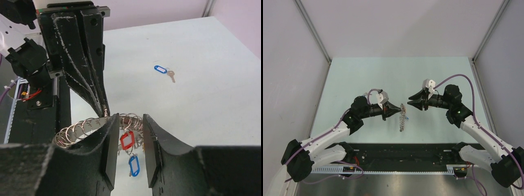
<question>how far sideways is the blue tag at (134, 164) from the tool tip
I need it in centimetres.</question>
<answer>Right 0.6 cm.</answer>
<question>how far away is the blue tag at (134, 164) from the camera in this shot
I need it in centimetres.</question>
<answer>37.3 cm.</answer>
